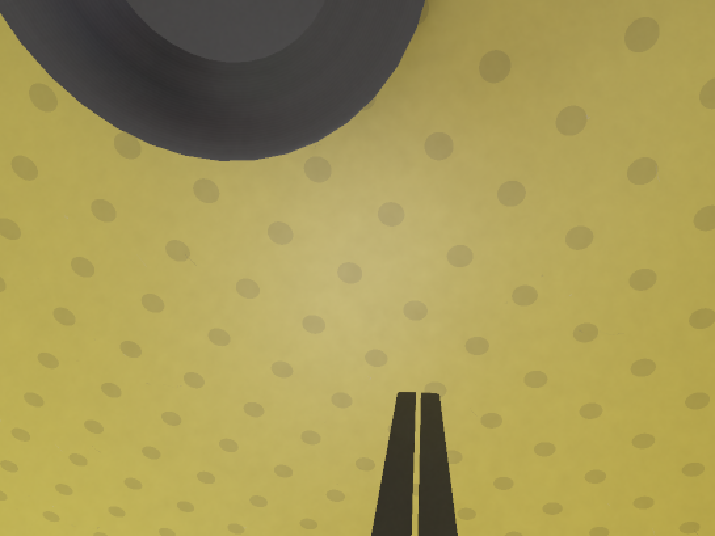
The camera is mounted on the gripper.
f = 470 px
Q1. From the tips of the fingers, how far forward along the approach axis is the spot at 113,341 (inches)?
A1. I'd say 4.5 inches.

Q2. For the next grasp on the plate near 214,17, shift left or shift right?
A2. That's left.

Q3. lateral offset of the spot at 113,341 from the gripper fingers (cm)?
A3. Best guess: 16.3 centimeters to the left.

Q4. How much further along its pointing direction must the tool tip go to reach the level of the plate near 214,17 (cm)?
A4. Estimated 10.8 centimeters.

